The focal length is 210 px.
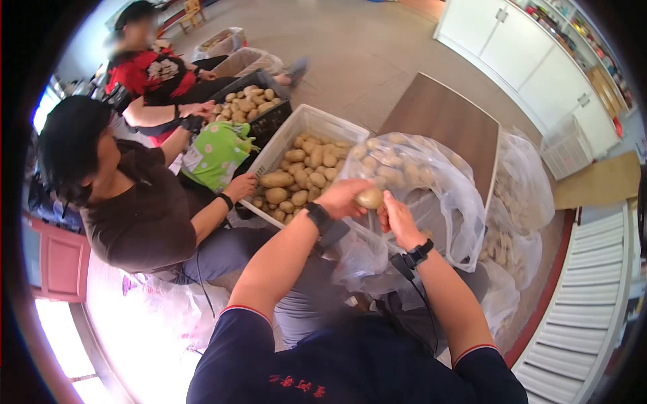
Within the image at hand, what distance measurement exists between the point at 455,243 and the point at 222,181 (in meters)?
0.86

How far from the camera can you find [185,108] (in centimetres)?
61.7

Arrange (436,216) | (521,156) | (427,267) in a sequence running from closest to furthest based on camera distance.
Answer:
(427,267)
(436,216)
(521,156)

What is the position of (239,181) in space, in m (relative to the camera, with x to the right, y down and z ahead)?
(-0.334, -0.101, 0.640)

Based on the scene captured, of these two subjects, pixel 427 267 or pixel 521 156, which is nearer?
pixel 427 267

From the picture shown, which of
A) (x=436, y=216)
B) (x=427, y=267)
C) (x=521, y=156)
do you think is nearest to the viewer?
(x=427, y=267)

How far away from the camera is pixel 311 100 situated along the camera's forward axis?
1158 millimetres

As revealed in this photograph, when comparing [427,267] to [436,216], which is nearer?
[427,267]

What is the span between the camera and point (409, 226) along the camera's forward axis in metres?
0.43

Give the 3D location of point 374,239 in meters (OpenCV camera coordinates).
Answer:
(0.110, 0.084, 0.629)

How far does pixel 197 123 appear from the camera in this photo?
0.56 meters

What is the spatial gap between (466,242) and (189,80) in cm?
140.0

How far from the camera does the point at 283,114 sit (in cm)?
83.6

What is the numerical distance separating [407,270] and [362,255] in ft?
0.45

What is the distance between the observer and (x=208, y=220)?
0.50 meters

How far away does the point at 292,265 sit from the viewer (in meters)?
0.37

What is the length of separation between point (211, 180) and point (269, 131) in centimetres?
36.3

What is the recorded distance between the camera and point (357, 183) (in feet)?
1.49

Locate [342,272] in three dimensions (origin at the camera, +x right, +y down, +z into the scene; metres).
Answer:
(0.009, 0.162, 0.534)

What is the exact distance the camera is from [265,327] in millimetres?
276

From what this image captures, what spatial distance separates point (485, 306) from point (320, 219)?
2.743ft

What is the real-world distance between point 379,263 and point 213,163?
63.8 cm
